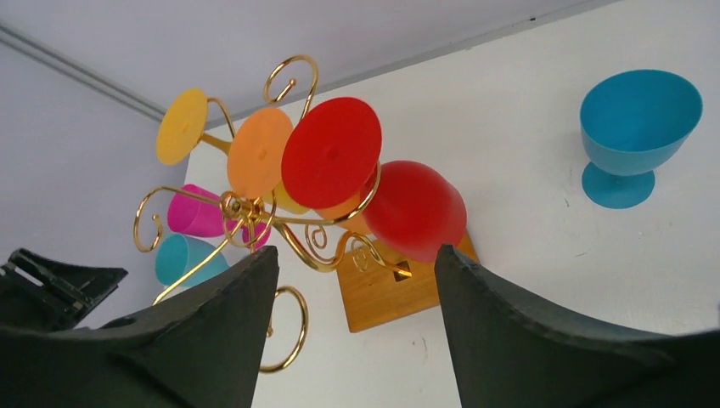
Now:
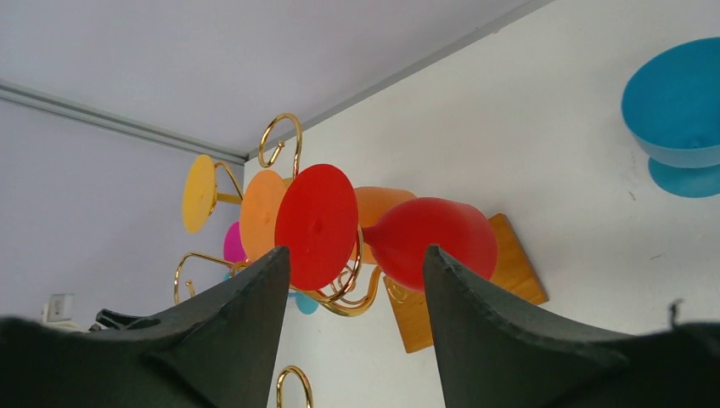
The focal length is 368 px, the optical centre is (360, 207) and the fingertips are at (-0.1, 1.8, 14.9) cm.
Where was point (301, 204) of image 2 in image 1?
[317, 132]
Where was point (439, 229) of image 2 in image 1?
[427, 196]
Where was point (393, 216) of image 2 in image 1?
[388, 169]
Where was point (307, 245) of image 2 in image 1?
[318, 171]
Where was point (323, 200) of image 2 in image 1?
[343, 130]
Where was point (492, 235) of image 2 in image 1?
[465, 215]
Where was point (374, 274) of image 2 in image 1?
[341, 240]
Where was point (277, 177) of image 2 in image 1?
[281, 115]
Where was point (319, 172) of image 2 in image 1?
[343, 104]
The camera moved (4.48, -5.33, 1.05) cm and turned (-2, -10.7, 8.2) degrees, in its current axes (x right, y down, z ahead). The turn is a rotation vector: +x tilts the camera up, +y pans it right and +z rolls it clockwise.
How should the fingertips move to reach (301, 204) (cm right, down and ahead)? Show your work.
Same point in image 1: (317, 132)
Lens distortion: small
With the camera's turn undone = (317, 132) rotated by (2, 10.7, -8.2) degrees = (374, 121)
Disparity in y = 121 - 204 = -83 px
Pixels from centre = 121 - 207 = -86 px
Depth = (focal length * move down - pixels from centre * move ahead) / disparity = (368 * (-5.33) - (-86) * 1.05) / (-83) = (-1961.44 - (-90.3)) / (-83) = -1871.14 / (-83) = 22.5 cm
Right of the camera = (x - centre x) * depth / focal length = (301 - 360) * 22.5 / 368 = -3.6 cm
Down from the camera = (y - centre y) * depth / focal length = (204 - 207) * 22.5 / 368 = -0.2 cm
Offset = (right, down, depth) - fingertips = (-3.6, -0.2, 22.5) - (-0.1, 1.8, 14.9) = (-3.5, -2.0, 7.6) cm
Would the fingertips close on that exact spot? no
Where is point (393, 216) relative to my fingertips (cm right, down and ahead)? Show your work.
Same point in image 1: (388, 169)
Lens distortion: small
With the camera's turn undone = (388, 169) rotated by (2, 10.7, -8.2) degrees = (452, 146)
Disparity in y = 146 - 216 = -70 px
Pixels from centre = 146 - 207 = -61 px
Depth = (focal length * move down - pixels from centre * move ahead) / disparity = (368 * (-5.33) - (-61) * 1.05) / (-70) = (-1961.44 - (-64.05)) / (-70) = -1897.39 / (-70) = 27.1 cm
Right of the camera = (x - centre x) * depth / focal length = (393 - 360) * 27.1 / 368 = 2.4 cm
Down from the camera = (y - centre y) * depth / focal length = (216 - 207) * 27.1 / 368 = 0.7 cm
Offset = (right, down, depth) - fingertips = (2.4, 0.7, 27.1) - (-0.1, 1.8, 14.9) = (2.5, -1.1, 12.2) cm
Would the fingertips close on that exact spot? no
